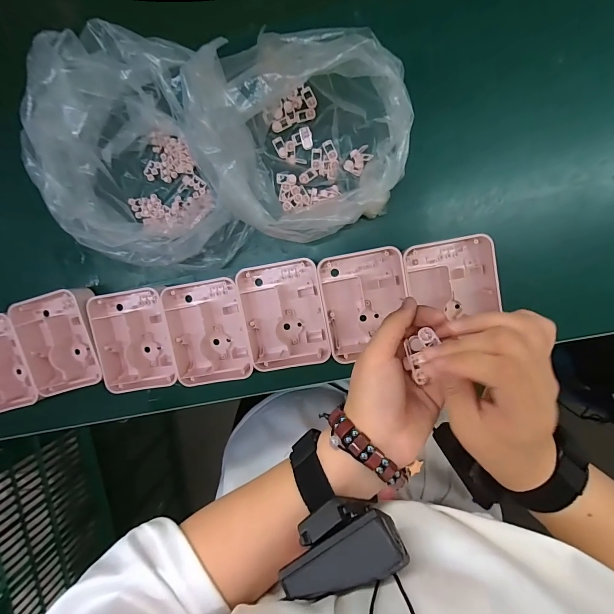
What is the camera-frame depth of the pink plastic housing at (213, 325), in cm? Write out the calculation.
Edge pixels: (197, 282), (219, 382)
True size across the line of sight ~ 13.2 cm
Size in the image = sqrt((219 - 197)**2 + (382 - 282)**2) = 102 px
Focal length ~ 350 px
Depth = focal length * true size / size in the image = 350 * 13.2 / 102 = 45.3 cm
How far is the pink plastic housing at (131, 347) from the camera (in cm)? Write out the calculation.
Edge pixels: (120, 292), (144, 390)
True size across the line of sight ~ 13.4 cm
Size in the image = sqrt((144 - 120)**2 + (390 - 292)**2) = 101 px
Depth = focal length * true size / size in the image = 350 * 13.4 / 101 = 46.4 cm
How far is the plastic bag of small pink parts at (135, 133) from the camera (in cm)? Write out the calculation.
Edge pixels: (130, 30), (130, 264)
True size across the line of sight ~ 26.8 cm
Size in the image = 264 - 30 = 234 px
Depth = focal length * true size / size in the image = 350 * 26.8 / 234 = 40.1 cm
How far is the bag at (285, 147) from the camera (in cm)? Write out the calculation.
Edge pixels: (186, 119), (414, 119)
True size across the line of sight ~ 23.2 cm
Size in the image = 414 - 186 = 228 px
Depth = focal length * true size / size in the image = 350 * 23.2 / 228 = 35.6 cm
